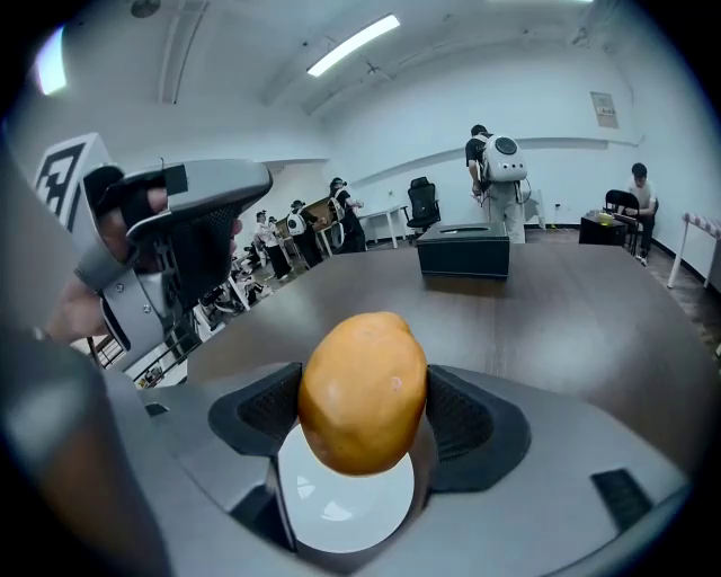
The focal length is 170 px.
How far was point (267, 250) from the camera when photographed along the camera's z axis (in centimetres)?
346.4

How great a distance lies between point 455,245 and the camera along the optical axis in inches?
13.21

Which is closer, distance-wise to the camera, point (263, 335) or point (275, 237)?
point (263, 335)

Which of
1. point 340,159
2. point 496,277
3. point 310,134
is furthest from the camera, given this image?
point 340,159

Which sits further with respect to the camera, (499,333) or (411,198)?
(411,198)

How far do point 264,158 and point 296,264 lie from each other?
2982 mm

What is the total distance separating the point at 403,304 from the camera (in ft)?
1.141

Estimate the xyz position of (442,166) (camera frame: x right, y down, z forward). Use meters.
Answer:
(1.432, -2.045, 2.498)

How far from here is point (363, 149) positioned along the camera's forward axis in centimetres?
295.8

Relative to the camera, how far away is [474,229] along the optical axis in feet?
1.159

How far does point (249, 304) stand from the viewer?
3.026m

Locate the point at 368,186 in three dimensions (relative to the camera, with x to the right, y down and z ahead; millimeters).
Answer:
(178, -2084, 3423)

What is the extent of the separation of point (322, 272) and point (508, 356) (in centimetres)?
67.3

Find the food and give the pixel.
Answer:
[364, 388]

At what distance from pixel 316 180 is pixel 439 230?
4.553 metres

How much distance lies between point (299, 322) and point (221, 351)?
258 mm

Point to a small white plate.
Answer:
(345, 511)

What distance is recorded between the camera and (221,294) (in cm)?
327.2

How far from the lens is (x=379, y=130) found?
2.592 m
